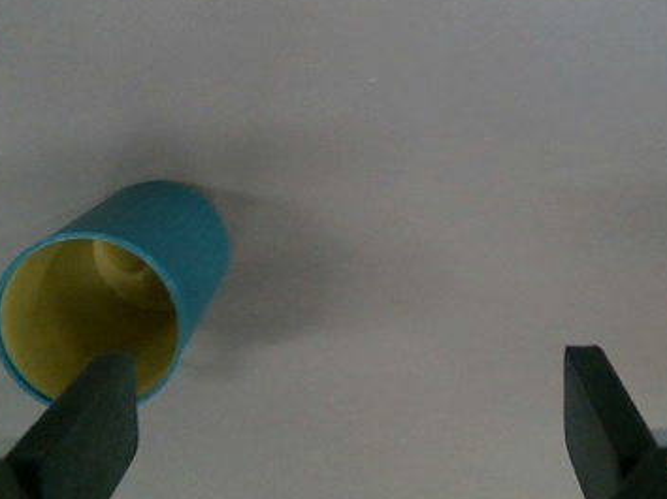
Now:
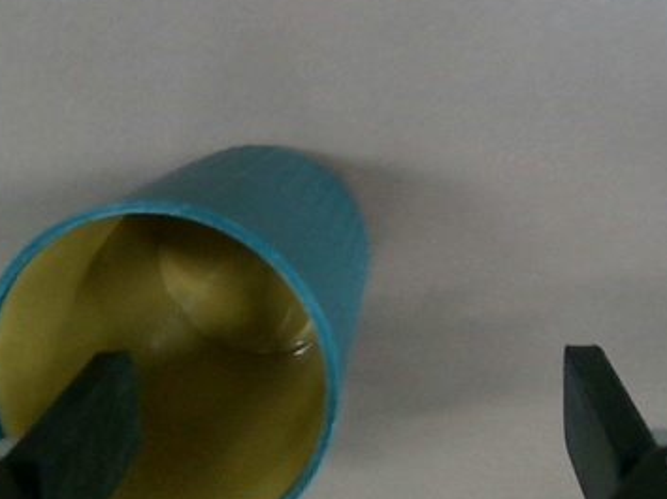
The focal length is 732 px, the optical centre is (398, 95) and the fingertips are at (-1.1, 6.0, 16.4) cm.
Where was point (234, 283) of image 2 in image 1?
[139, 270]
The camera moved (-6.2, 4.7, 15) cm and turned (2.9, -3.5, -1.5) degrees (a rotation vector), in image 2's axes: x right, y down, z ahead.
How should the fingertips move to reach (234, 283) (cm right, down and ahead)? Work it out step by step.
Same point in image 1: (139, 270)
Lens distortion: small
With the camera's turn undone = (139, 270) rotated by (-2.9, 3.5, 1.5) degrees = (180, 300)
Disparity in x = 180 − 234 = -54 px
Pixels from centre = 180 − 398 = -218 px
Depth = (focal length × move right − pixels from centre × move ahead) ÷ disparity = (732 × (-6.2) − (-218) × 15) ÷ (-54) = (-4538.4 − (-3270)) ÷ (-54) = -1268.4 ÷ (-54) = 23.5 cm
Right of the camera = (x − centre x) × depth ÷ focal length = (234 − 398) × 23.5 ÷ 732 = -5.3 cm
Down from the camera = (y − centre y) × depth ÷ focal length = (283 − 95) × 23.5 ÷ 732 = 6.0 cm
From the fingertips = (right, down, depth) − fingertips = (-5.3, 6.0, 23.5) − (-1.1, 6.0, 16.4) = (-4.2, 0.0, 7.1) cm
Between the fingers? no
